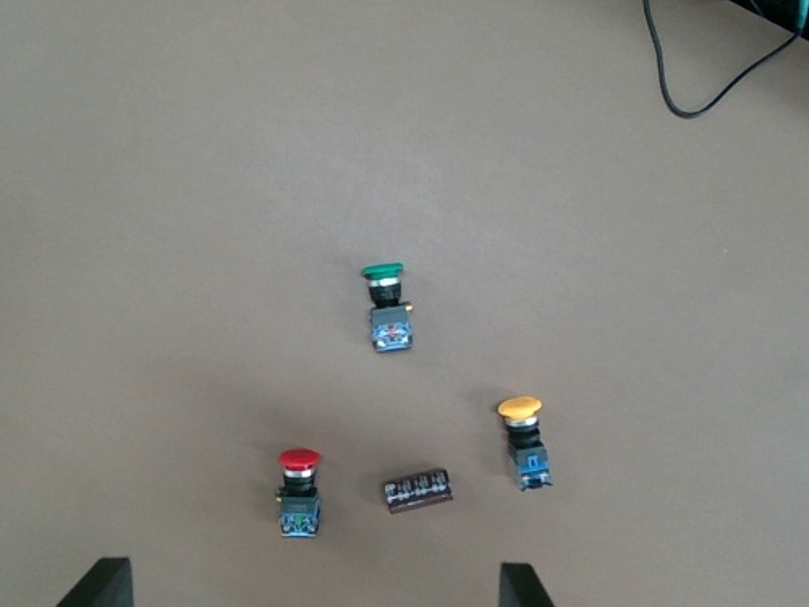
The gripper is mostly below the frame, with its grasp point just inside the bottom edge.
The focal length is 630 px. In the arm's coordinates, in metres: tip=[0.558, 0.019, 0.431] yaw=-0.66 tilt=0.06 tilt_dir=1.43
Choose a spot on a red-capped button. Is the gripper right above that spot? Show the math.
Red-capped button: at (296, 460)
Going straight down, the gripper lands at: (360, 383)
Offset right in the picture ≈ -0.059 m
Offset up in the picture ≈ -0.067 m
Picture right, in the arm's axes = (cos(yaw), sin(yaw)) = (cos(-0.66), sin(-0.66)) = (0.790, -0.613)
Picture up, in the arm's axes = (-sin(yaw), cos(yaw)) = (0.613, 0.790)
Move = offset right × picture right + offset up × picture up = -0.059 × (0.790, -0.613) + (-0.067) × (0.613, 0.790) = (-0.088, -0.017) m
New position = tip + move = (0.558, 0.019) + (-0.088, -0.017) = (0.470, 0.002) m
Distance to move = √((-0.088)² + (-0.017)²) = 0.090 m
Lined up (within 0.02 m)? 0.090 ≥ 0.02, so no
